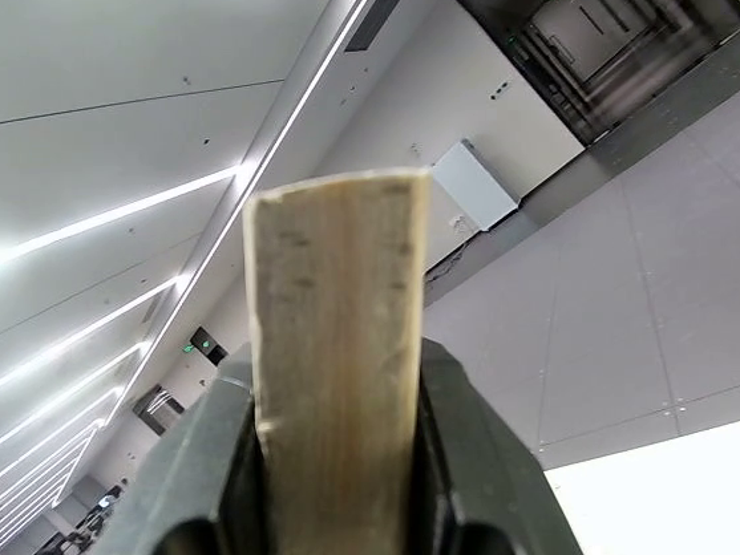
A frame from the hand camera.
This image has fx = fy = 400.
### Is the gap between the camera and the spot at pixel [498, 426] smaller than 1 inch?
No

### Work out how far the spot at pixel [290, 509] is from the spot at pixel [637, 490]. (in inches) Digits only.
16

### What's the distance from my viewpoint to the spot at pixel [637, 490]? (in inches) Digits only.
14

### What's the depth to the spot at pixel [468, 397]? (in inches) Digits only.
3

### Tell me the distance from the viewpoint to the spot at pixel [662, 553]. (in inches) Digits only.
11

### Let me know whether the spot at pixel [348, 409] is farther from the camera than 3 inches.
No

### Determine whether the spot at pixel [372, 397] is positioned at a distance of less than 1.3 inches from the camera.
No

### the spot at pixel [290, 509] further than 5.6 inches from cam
No

